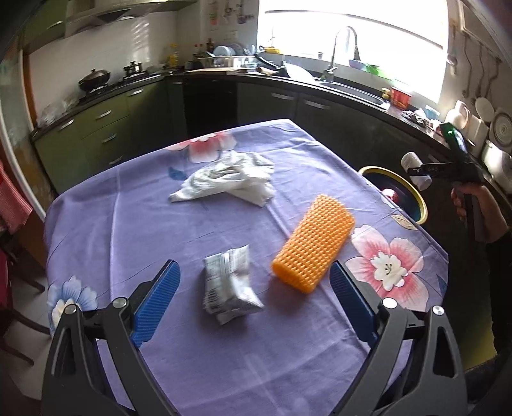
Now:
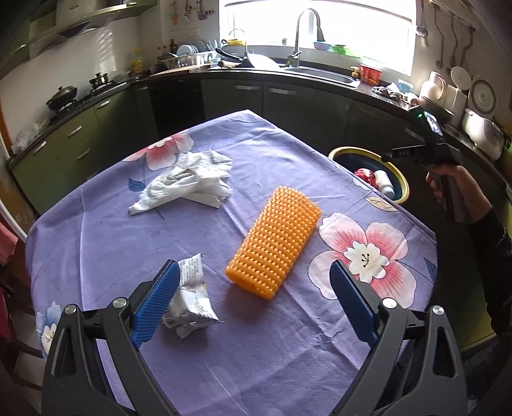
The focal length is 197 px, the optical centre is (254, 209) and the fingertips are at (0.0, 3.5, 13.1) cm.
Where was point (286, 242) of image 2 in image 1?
[326, 244]
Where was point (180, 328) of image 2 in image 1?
[222, 314]
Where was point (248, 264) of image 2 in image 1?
[294, 259]
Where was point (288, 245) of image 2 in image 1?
[328, 247]
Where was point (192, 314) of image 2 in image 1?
[239, 300]
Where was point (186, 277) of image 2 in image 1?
[235, 265]
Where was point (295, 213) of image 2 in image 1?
[334, 220]
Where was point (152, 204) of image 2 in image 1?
[196, 195]
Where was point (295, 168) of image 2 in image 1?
[331, 180]
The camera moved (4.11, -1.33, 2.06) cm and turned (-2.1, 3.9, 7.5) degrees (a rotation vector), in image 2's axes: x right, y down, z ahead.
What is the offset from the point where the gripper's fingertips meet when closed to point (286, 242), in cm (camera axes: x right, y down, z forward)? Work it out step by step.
Same point in image 1: (326, 244)
Lens distortion: too large to triangulate
Depth by eye ≈ 21.0 cm
Right of the camera = (x - centre x) × depth / focal length = (286 - 254) × 21.0 / 197 = 3.4 cm
Down from the camera = (y - centre y) × depth / focal length = (242 - 209) × 21.0 / 197 = 3.5 cm
From the fingertips = (right, down, depth) - fingertips = (3.4, 3.5, 21.0) - (0.0, 3.5, 13.1) = (3.4, 0.0, 7.9) cm
Between the fingers? no
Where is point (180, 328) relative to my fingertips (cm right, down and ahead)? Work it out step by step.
Same point in image 1: (222, 314)
Lens distortion: too large to triangulate
Depth by eye ≈ 15.7 cm
Right of the camera ≈ -7.2 cm
Down from the camera ≈ 11.5 cm
From the fingertips = (right, down, depth) - fingertips = (-7.2, 11.5, 15.7) - (0.0, 3.5, 13.1) = (-7.2, 8.0, 2.6) cm
Between the fingers? no
